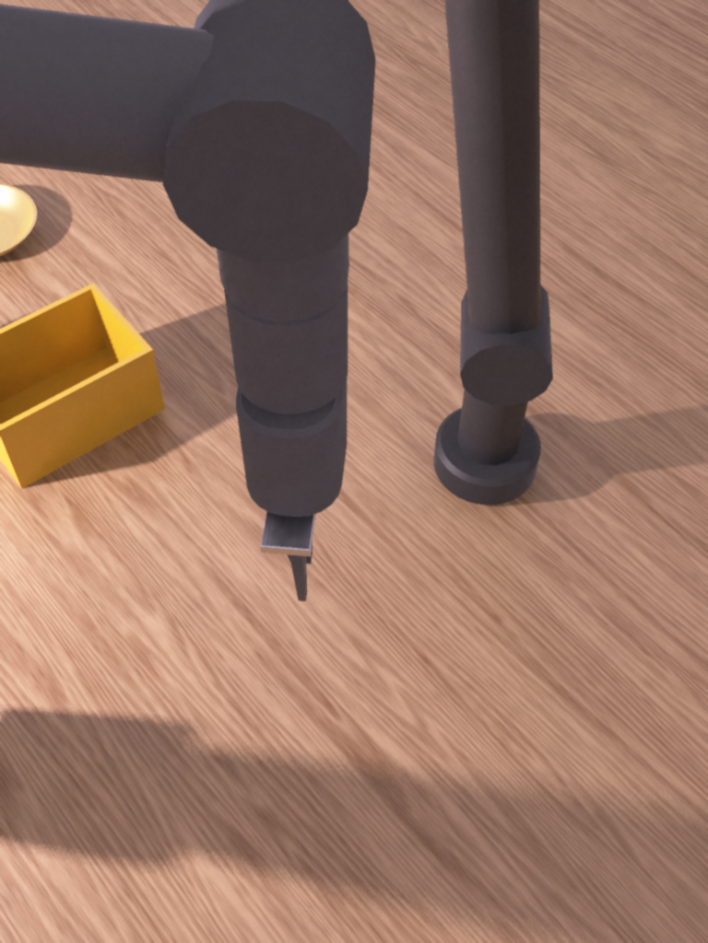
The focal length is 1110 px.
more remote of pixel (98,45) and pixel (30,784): Pixel (30,784)
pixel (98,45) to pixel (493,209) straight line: 16.1 inches
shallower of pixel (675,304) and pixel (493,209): Pixel (493,209)
